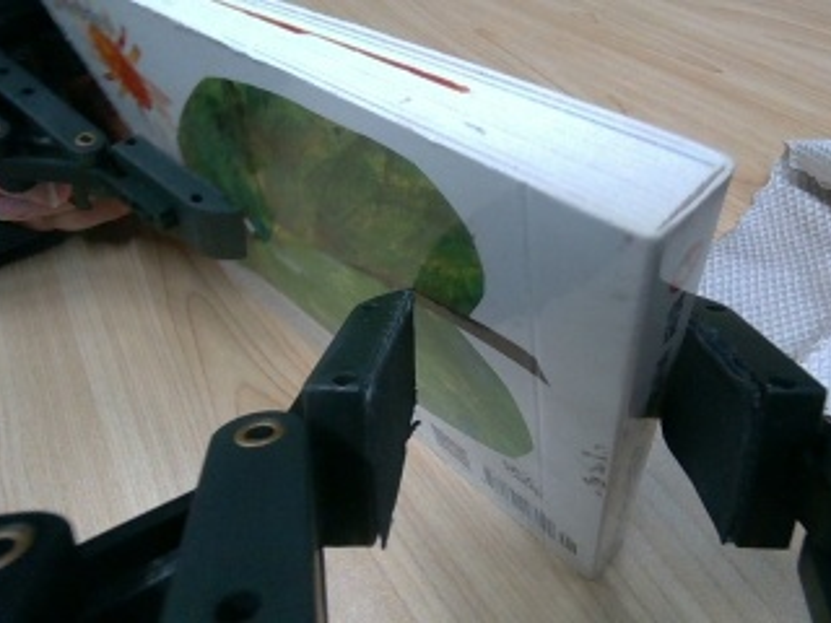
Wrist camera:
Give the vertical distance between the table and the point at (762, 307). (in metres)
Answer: 0.000m
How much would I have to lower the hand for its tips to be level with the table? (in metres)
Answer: 0.073m
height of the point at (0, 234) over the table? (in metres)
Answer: 0.020m
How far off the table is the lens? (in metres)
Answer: 0.164m
